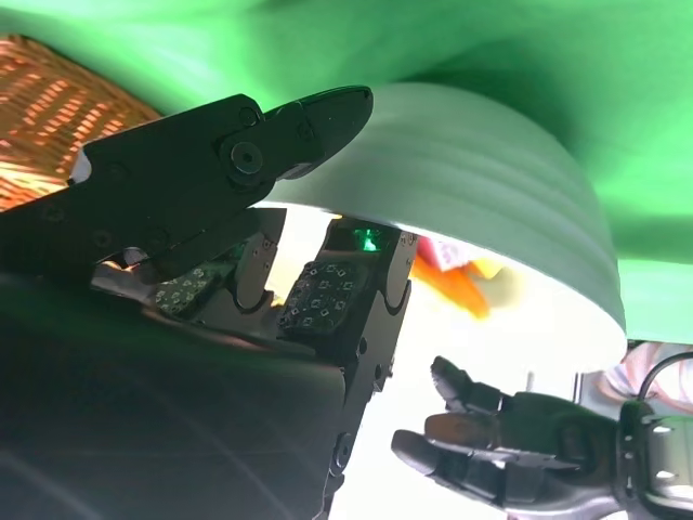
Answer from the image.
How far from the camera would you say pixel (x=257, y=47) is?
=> Around 19.6 centimeters
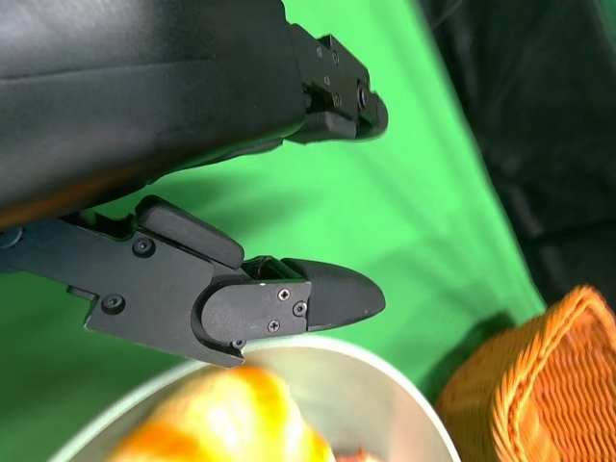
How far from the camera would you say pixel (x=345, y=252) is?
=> Around 28.8 centimeters
